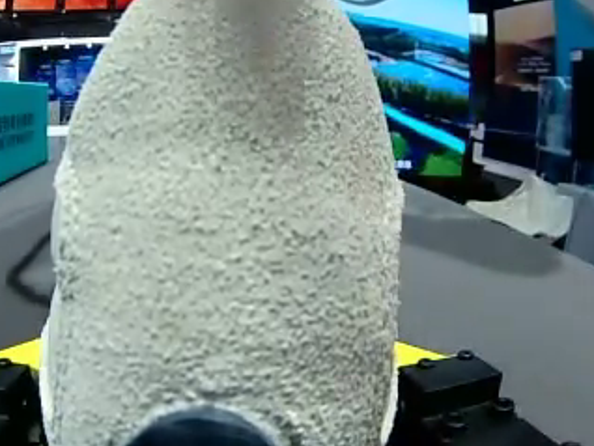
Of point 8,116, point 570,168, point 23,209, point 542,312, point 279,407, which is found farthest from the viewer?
point 570,168

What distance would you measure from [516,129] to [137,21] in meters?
5.233

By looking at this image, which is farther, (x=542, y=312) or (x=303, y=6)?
(x=542, y=312)

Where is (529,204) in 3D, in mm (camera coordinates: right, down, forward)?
(1233, -74, 1822)

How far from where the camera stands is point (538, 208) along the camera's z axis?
1748mm

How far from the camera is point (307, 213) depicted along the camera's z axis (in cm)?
6.3

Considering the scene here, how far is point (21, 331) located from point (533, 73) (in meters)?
5.233

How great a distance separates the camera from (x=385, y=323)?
0.216ft

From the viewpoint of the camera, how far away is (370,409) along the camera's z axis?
6.2 centimetres

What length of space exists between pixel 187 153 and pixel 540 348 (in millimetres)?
210

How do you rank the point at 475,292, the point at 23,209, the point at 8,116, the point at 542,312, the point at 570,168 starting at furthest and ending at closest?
the point at 570,168
the point at 8,116
the point at 23,209
the point at 475,292
the point at 542,312

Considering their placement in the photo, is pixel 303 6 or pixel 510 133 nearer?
pixel 303 6

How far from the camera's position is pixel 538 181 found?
1809 millimetres

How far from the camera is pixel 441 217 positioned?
1.436 ft

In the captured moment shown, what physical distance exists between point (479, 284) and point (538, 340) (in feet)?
0.253

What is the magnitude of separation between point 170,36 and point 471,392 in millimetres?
91

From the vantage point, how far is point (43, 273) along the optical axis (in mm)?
212

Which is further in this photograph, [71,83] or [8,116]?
[71,83]

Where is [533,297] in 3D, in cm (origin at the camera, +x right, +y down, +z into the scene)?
(16.8, 5.4, 23.9)

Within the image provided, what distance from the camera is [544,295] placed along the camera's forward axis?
24.2 centimetres

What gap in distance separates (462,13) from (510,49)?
213.1 cm

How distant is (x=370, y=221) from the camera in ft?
0.219

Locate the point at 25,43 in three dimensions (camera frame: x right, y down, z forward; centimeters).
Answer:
(-355.5, -239.0, 395.3)
